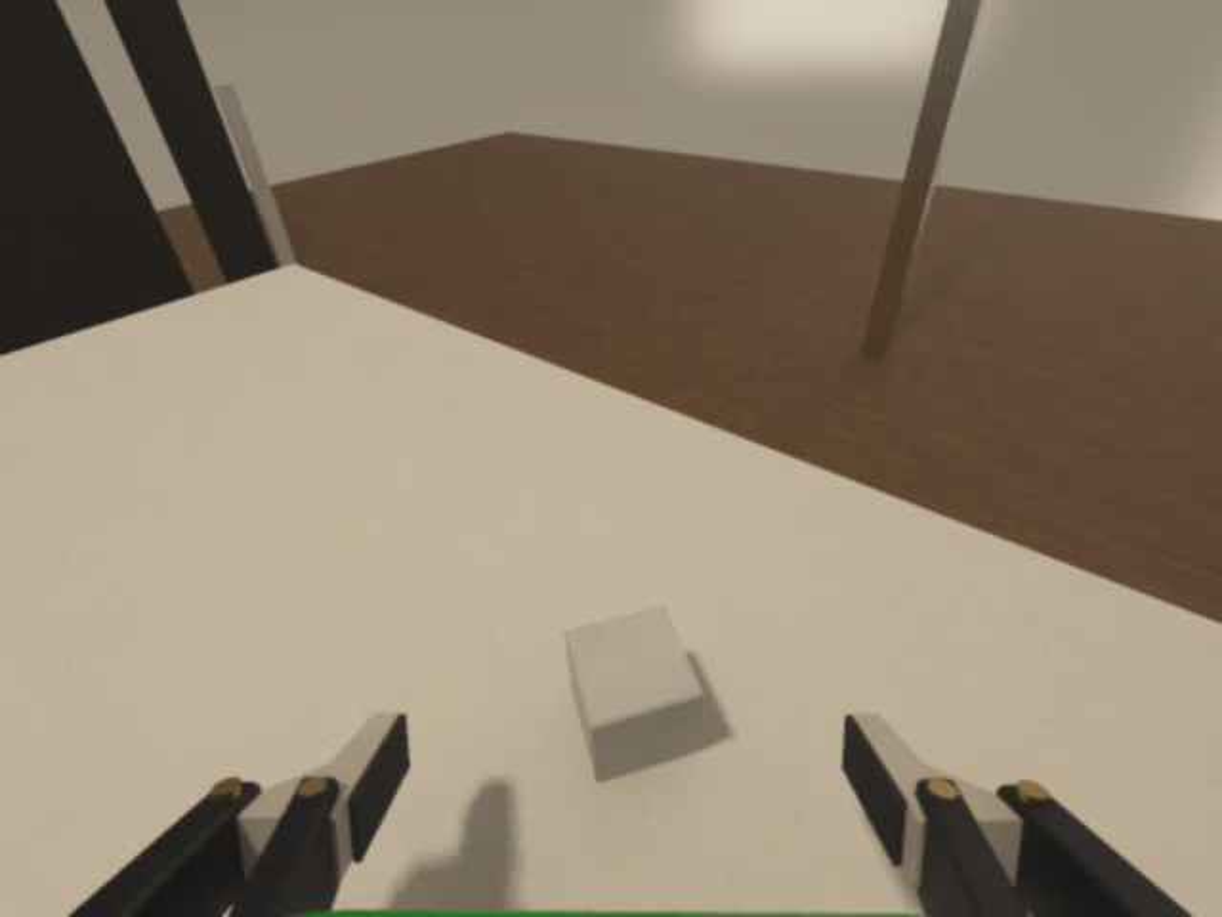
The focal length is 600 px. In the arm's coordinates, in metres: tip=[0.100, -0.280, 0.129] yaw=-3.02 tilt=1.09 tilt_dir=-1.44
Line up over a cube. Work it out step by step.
Cube: pixel (634, 692)
Going straight down, the gripper lands at: (626, 817)
Gap right in the picture: about 0.003 m
Gap up in the picture: about 0.017 m
Picture right, in the arm's axes = (cos(yaw), sin(yaw)) = (cos(-3.02), sin(-3.02)) = (-0.993, -0.121)
Picture up, in the arm's axes = (-sin(yaw), cos(yaw)) = (0.121, -0.993)
Move = gap right * picture right + gap up * picture up = 0.003 * (-0.993, -0.121) + 0.017 * (0.121, -0.993) = (-0.001, -0.017) m
Goal = tip + move = (0.100, -0.280) + (-0.001, -0.017) = (0.099, -0.297) m
Distance to move = sqrt((-0.001)^2 + (-0.017)^2) = 0.017 m
Lined up before moving (within 0.02 m)? 0.017 < 0.02, so yes
